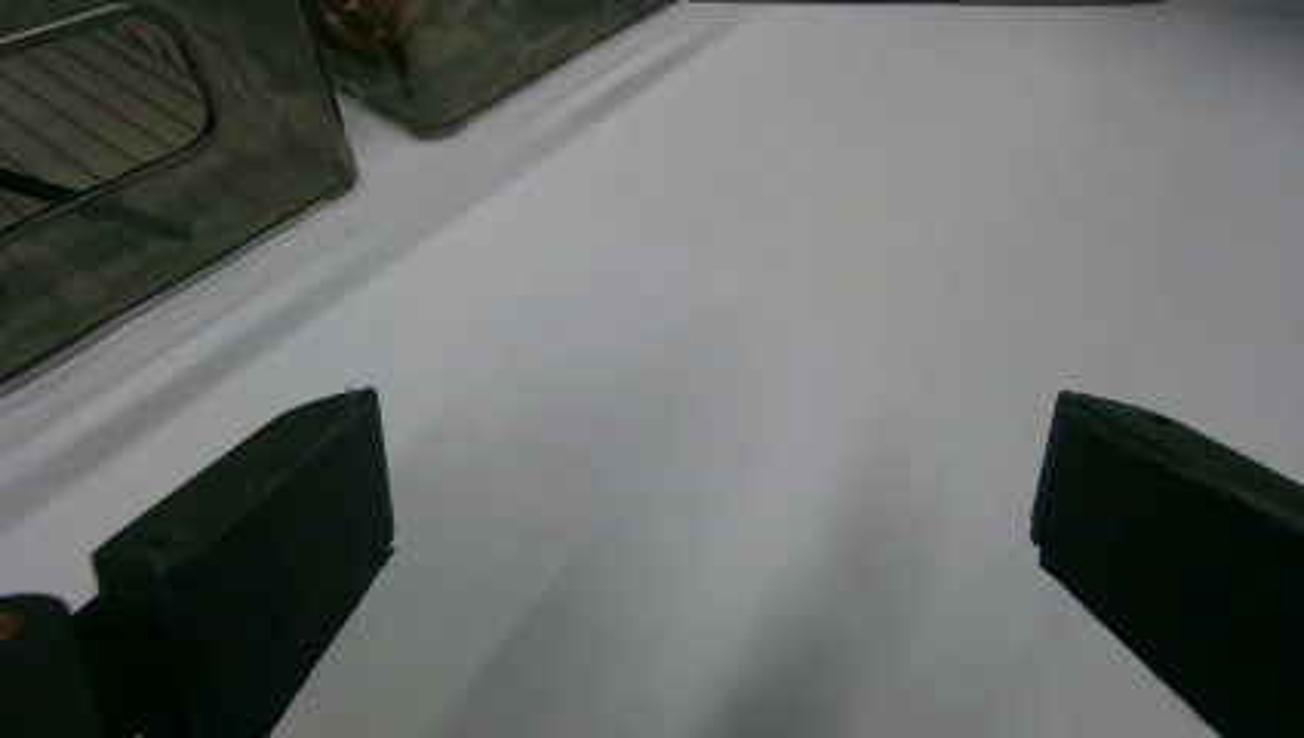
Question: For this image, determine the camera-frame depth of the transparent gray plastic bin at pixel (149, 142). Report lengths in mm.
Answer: Approximately 194 mm.

